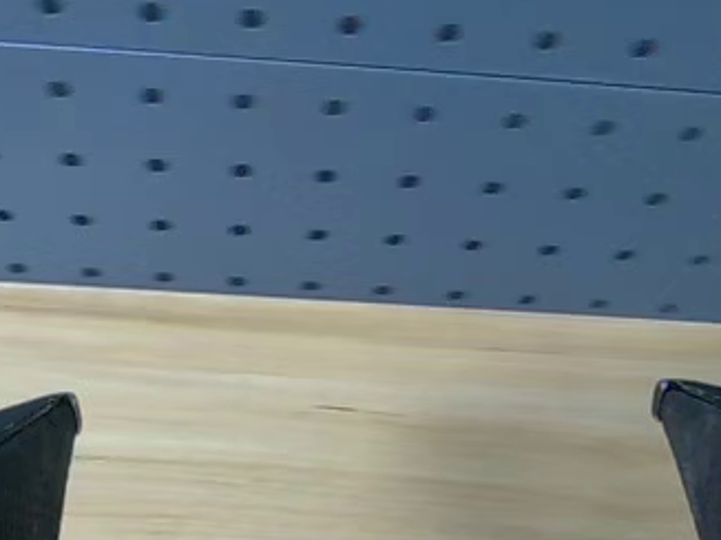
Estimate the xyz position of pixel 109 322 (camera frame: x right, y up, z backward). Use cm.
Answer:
(-8.1, -1.7, -27.6)

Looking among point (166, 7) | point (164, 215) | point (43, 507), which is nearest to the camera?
point (43, 507)

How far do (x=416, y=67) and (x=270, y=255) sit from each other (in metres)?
0.078

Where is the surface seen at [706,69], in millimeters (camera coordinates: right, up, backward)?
(88, 51, -237)

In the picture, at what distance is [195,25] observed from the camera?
0.217 m

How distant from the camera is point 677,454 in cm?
10.6

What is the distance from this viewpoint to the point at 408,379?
27.9cm

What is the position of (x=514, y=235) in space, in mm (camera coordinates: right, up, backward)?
(47, 10, -276)

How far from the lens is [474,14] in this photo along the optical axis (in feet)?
0.726

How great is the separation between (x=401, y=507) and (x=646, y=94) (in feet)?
0.426

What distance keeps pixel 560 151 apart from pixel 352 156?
2.29 inches

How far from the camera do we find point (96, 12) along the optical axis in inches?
8.36

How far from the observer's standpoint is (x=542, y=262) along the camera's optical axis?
0.936 ft

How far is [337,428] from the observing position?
0.863 feet

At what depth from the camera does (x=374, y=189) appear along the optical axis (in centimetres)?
25.9

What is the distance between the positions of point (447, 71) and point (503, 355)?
101 mm

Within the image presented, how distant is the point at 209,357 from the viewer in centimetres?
27.3

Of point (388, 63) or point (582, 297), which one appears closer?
point (388, 63)

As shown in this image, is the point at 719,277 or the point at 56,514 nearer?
the point at 56,514

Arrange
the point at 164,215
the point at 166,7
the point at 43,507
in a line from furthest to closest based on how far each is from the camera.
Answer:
the point at 164,215
the point at 166,7
the point at 43,507

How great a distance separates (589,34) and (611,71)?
0.014 meters

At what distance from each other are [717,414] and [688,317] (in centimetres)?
22.5

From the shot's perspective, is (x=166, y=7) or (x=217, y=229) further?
(x=217, y=229)
